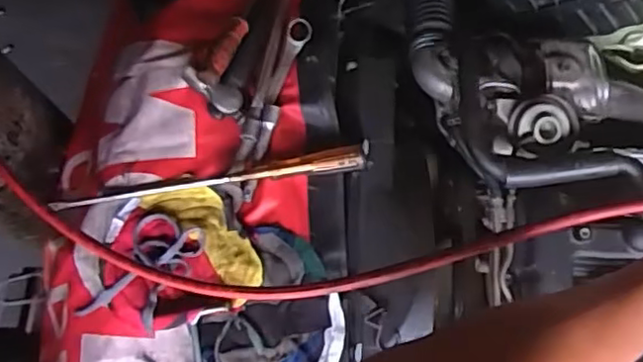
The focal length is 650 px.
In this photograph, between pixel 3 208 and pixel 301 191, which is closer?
pixel 301 191

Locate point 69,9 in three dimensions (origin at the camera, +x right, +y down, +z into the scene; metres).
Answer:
(-0.743, -0.506, 1.919)

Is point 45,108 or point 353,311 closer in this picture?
point 353,311

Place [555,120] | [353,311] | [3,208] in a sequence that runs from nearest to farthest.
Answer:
[353,311] → [555,120] → [3,208]

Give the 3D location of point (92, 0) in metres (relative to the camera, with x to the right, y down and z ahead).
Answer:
(-0.677, -0.534, 1.924)

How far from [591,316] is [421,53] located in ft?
1.823

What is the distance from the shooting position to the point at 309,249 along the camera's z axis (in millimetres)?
762

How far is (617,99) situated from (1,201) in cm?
83.9

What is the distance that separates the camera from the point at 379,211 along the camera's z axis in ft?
2.636

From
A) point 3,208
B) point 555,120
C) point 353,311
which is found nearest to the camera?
point 353,311

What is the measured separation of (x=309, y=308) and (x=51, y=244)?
1.262 ft

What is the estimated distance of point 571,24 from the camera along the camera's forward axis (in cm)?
99.6

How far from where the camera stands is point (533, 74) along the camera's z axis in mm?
858

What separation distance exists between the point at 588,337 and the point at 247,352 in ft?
1.430

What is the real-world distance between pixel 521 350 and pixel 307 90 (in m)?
0.499

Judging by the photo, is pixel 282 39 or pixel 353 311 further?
pixel 282 39

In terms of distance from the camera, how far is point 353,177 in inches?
31.56

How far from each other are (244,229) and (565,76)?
453 mm

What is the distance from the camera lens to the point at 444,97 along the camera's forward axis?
90.1cm

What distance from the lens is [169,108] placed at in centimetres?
82.6

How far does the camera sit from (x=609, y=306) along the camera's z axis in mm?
431

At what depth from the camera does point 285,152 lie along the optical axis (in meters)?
0.803

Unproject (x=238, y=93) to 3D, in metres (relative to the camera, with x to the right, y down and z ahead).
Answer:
(-0.103, -0.110, 0.816)
